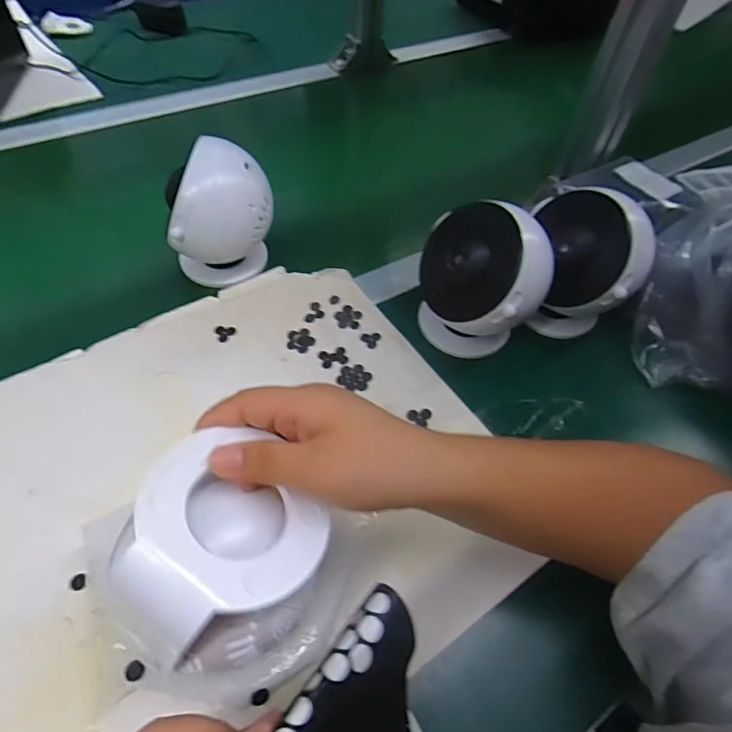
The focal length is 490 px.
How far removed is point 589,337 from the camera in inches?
18.52

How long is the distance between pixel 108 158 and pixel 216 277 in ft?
3.000

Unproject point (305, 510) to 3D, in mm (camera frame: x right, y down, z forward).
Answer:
(-29, 70, 236)

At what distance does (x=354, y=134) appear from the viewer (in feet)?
2.906

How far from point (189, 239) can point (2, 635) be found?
1.019 feet

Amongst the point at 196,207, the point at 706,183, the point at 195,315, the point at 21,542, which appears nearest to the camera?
the point at 21,542

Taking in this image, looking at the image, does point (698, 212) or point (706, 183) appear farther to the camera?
point (706, 183)

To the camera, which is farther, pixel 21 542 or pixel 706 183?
pixel 706 183

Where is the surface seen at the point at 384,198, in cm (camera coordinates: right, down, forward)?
(4.0, -36.2, 105.6)

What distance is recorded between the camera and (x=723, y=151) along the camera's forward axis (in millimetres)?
749

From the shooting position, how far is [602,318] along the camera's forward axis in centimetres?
47.2

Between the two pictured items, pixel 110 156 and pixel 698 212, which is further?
pixel 110 156

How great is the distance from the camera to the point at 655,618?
24.8 cm

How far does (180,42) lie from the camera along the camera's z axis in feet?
2.553

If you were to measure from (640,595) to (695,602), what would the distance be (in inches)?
1.40

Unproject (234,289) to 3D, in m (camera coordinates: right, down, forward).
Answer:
(-0.126, -0.073, 0.470)

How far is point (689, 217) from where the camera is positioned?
458mm

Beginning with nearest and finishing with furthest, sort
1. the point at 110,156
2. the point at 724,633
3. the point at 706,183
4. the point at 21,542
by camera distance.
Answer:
the point at 724,633
the point at 21,542
the point at 706,183
the point at 110,156

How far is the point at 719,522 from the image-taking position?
0.250 metres

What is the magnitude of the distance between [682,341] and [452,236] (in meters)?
0.224

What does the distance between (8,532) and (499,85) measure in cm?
114.0

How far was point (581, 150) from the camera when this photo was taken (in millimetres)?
528

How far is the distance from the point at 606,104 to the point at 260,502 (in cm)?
49.8
